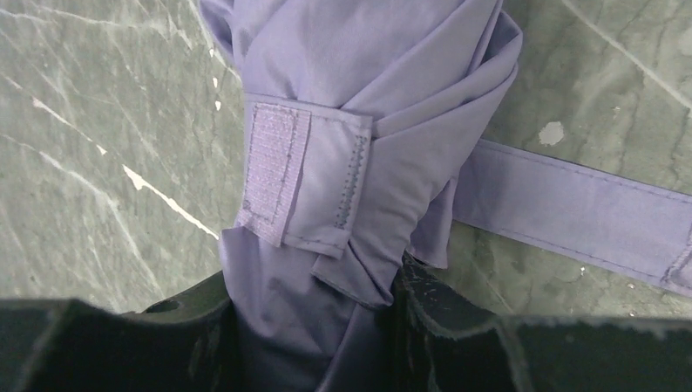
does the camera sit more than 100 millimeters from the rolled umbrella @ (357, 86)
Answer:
no
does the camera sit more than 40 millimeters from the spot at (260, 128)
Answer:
yes
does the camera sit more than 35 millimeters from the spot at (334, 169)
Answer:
yes
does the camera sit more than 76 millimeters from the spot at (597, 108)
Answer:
yes
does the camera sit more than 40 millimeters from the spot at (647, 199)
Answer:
yes
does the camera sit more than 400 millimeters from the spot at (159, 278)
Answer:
no
